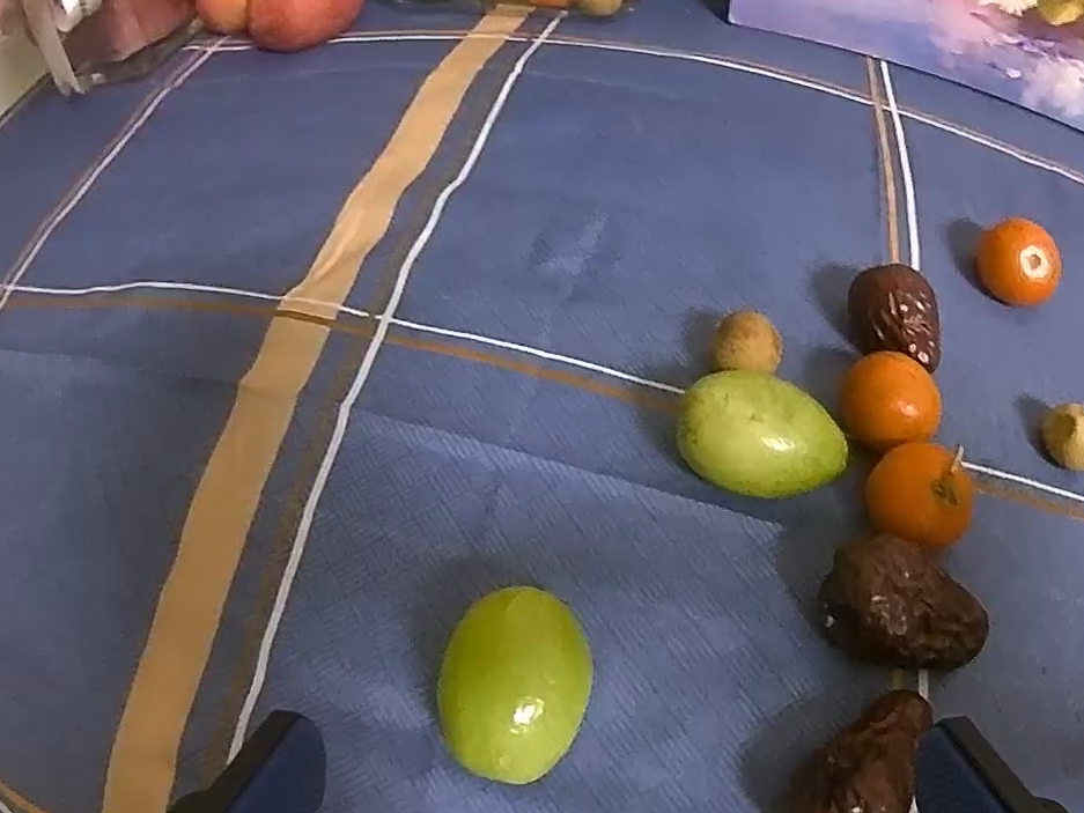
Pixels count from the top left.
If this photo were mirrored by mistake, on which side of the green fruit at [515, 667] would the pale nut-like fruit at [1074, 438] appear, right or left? left
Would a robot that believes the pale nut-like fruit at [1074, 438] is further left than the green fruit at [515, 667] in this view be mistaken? yes
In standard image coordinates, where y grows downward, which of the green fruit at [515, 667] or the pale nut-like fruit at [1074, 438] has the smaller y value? the pale nut-like fruit
